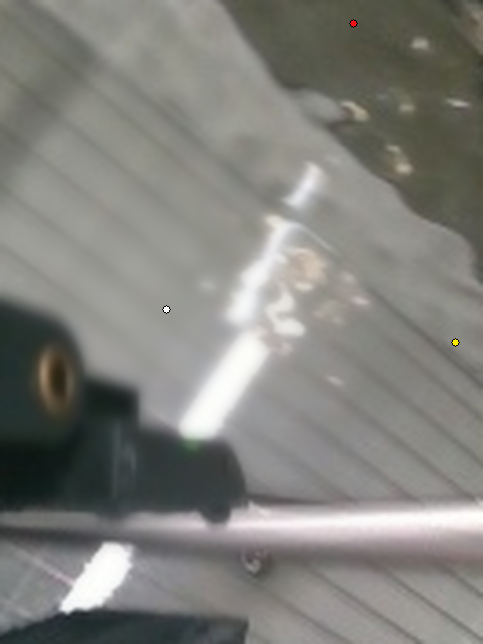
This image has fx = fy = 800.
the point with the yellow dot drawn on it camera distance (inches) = 8.4
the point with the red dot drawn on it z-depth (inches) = 7.1
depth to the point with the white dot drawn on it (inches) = 7.2
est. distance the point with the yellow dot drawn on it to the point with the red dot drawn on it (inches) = 3.2
